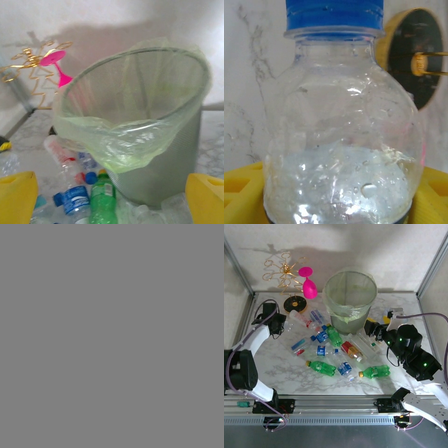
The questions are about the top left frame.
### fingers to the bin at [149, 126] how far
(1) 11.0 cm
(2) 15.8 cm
2

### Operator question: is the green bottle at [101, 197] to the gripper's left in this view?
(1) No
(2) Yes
2

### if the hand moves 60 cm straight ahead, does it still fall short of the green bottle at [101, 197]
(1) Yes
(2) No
2

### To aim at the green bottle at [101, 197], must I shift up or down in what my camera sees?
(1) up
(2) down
2

